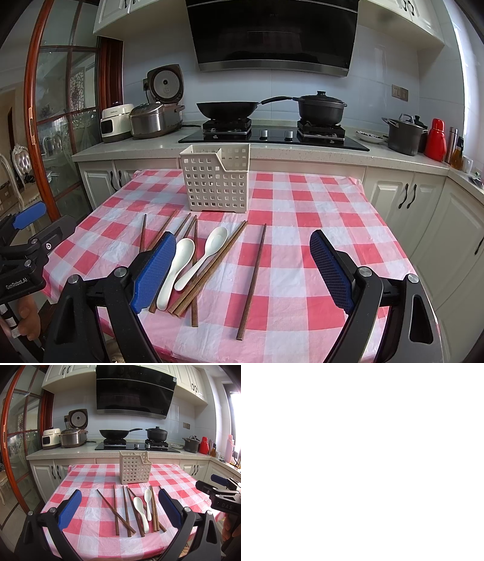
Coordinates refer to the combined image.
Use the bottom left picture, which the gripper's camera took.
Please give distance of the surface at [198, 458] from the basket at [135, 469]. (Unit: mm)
My estimate is 848 mm.
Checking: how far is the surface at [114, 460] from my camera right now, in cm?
Somewhere near 68.2 cm.
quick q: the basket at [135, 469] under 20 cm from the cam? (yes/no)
No.
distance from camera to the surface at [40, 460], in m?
I'd estimate 0.631 m.
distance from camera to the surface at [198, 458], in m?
Its depth is about 0.737 m.
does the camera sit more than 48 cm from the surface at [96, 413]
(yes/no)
Yes.
